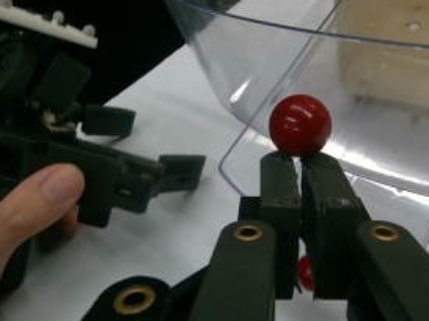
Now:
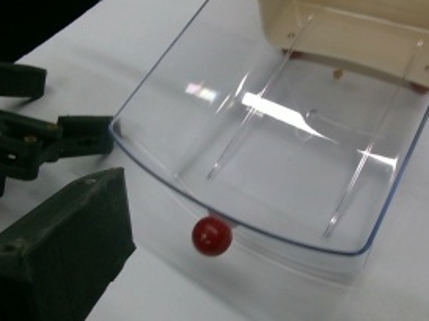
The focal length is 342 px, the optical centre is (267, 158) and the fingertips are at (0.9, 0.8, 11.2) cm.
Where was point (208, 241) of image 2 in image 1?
[310, 277]
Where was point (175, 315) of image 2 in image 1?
out of view
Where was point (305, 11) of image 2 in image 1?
[378, 61]
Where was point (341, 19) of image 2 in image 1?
[412, 67]
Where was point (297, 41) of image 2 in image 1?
[371, 88]
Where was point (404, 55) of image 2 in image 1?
out of view
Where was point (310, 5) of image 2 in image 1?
[382, 55]
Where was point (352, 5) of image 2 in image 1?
[422, 54]
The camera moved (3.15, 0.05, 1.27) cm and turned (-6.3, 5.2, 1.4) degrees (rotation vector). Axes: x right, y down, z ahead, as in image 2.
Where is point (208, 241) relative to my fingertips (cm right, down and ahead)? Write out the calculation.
In image 1: (310, 277)
Lens distortion: small
With the camera's turn undone = (310, 277) rotated by (6.3, -5.2, -1.4) degrees = (280, 235)
Shift in x = 280 − 208 = 72 px
Pixels from centre = 280 − 267 = 13 px
Depth = (focal length × move right − pixels from centre × move ahead) / shift = (342 × 3.15 − 13 × 1.27) / 72 = (1077.3 − 16.51) / 72 = 1060.79 / 72 = 14.7 cm
Right of the camera = (x − centre x) × depth / focal length = (208 − 267) × 14.7 / 342 = -2.5 cm
Down from the camera = (y − centre y) × depth / focal length = (241 − 158) × 14.7 / 342 = 3.6 cm
From the fingertips = (right, down, depth) − fingertips = (-2.5, 3.6, 14.7) − (0.9, 0.8, 11.2) = (-3.4, 2.8, 3.5) cm
Between the fingers? no
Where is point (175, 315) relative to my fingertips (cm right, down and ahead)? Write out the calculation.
In image 1: out of view, so can't triangulate
Estimated depth ≈ 16.1 cm
Right of the camera = (x − centre x) × depth / focal length = (175 − 267) × 16.1 / 342 = -4.3 cm
Down from the camera = (y − centre y) × depth / focal length = (315 − 158) × 16.1 / 342 = 7.4 cm
From the fingertips = (right, down, depth) − fingertips = (-4.3, 7.4, 16.1) − (0.9, 0.8, 11.2) = (-5.2, 6.6, 4.9) cm
Between the fingers? no
